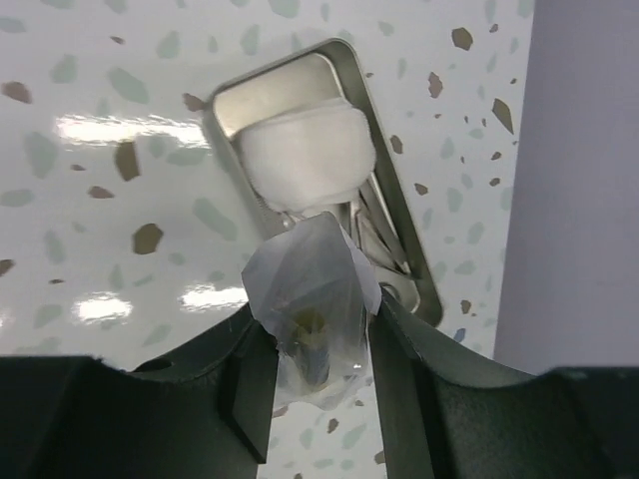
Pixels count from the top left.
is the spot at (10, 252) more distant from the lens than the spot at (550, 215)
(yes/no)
No
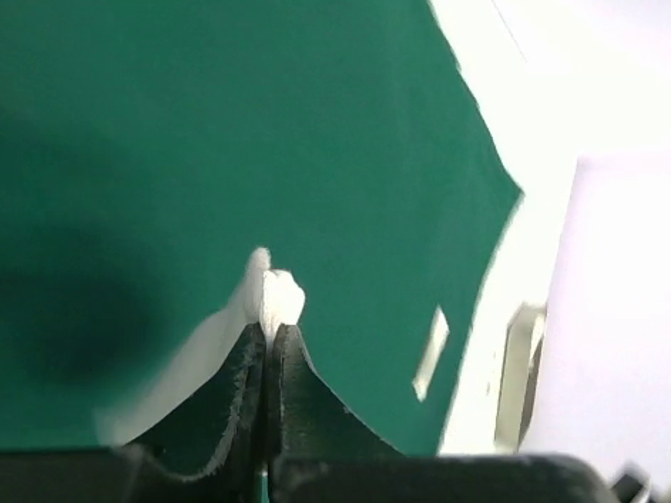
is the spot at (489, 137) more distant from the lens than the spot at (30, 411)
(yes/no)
Yes
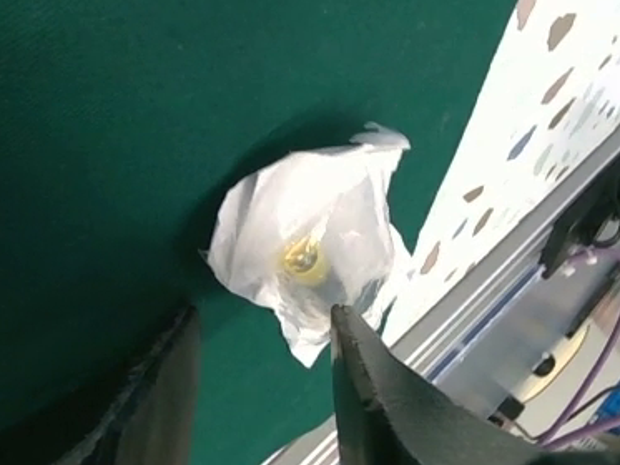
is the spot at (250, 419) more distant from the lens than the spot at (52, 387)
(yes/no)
Yes
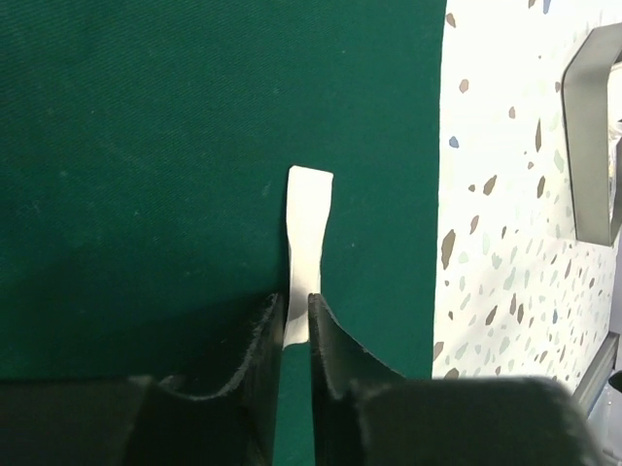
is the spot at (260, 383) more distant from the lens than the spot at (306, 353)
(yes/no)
No
